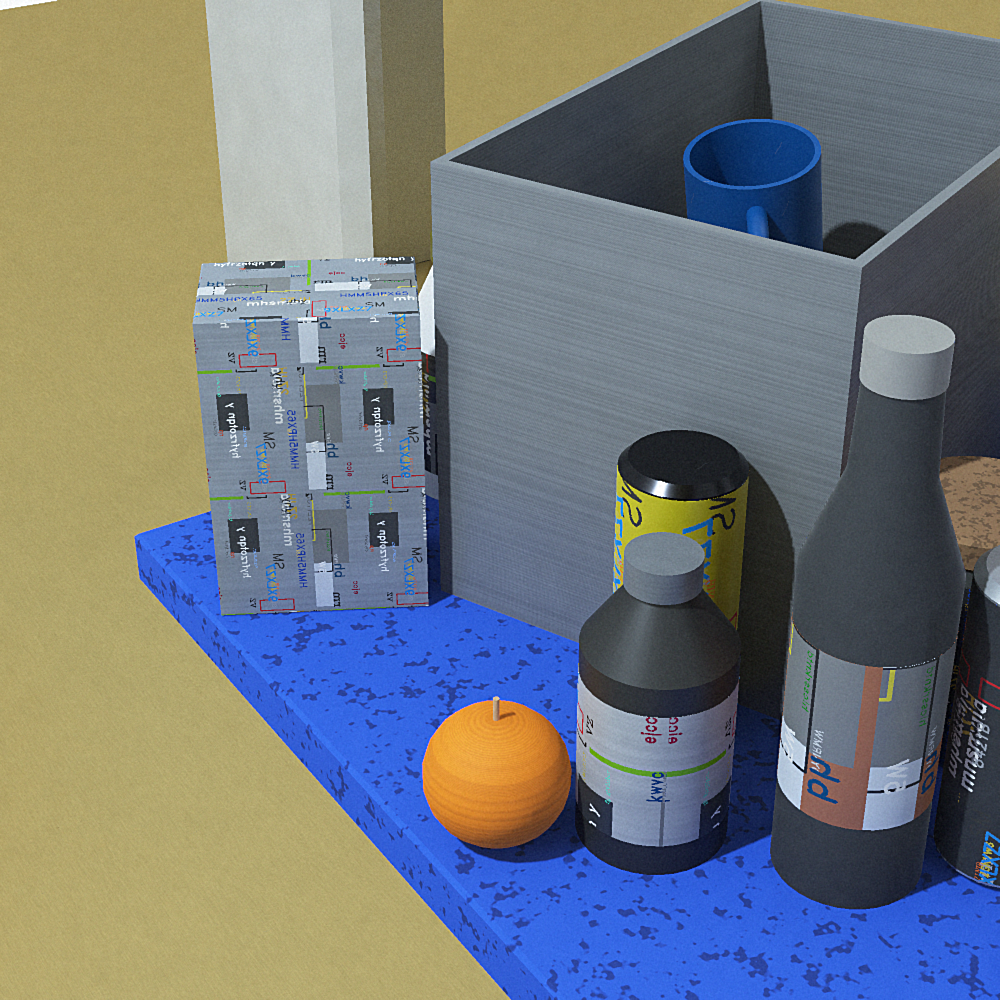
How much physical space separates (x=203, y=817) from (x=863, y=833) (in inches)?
62.46

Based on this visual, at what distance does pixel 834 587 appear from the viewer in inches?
25.45

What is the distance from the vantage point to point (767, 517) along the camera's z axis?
76.8 cm

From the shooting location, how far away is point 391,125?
11.117ft

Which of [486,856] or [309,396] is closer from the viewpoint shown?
[486,856]

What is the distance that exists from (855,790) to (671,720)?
0.07 metres

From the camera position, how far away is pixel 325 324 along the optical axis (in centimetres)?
80.8

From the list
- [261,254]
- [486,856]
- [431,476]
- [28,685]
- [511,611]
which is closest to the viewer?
[486,856]

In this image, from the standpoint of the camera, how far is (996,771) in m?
0.69

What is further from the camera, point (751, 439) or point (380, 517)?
point (380, 517)

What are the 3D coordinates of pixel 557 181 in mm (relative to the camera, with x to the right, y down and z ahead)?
(27, -150, 871)

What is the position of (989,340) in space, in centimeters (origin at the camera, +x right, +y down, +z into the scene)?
(22.7, -7.4, 85.5)

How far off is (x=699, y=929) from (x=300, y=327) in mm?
308

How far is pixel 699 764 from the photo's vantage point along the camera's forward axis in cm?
70.4

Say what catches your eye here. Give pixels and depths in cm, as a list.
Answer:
- box [313, 433]: 83.5 cm

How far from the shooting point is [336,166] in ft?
8.18

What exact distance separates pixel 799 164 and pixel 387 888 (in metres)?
1.32

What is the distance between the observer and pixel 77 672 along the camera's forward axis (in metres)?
2.43
